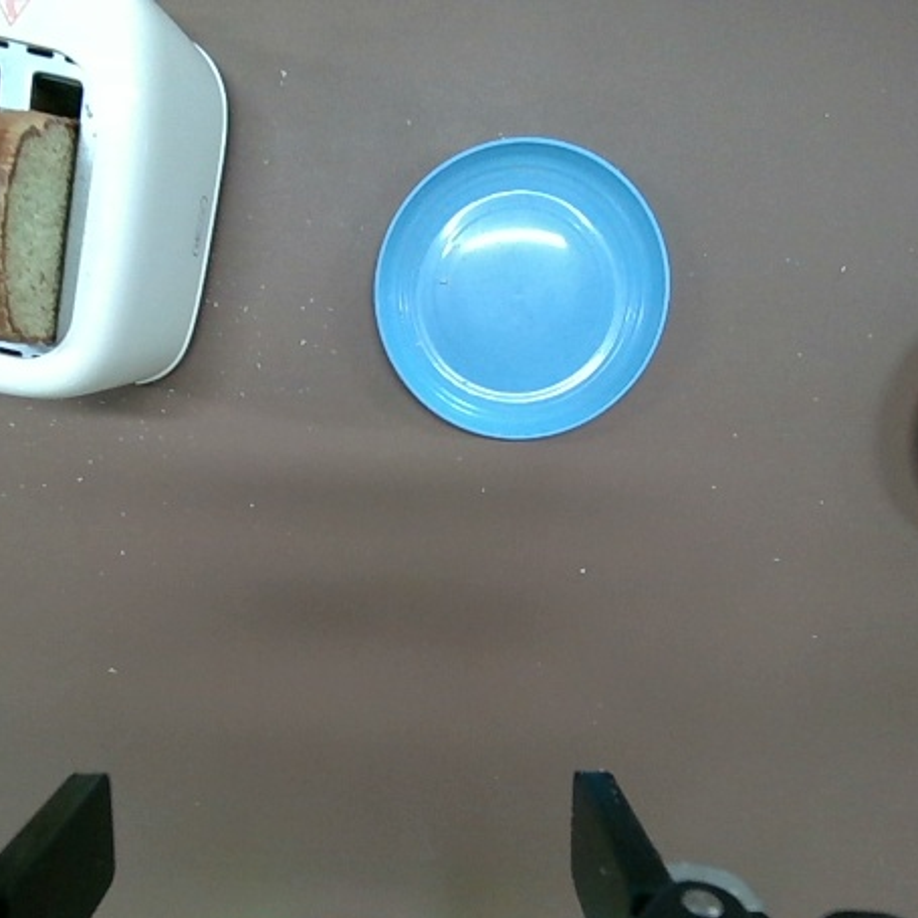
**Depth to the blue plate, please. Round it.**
54 cm

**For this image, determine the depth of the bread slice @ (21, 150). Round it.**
33 cm

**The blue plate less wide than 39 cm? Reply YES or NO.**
YES

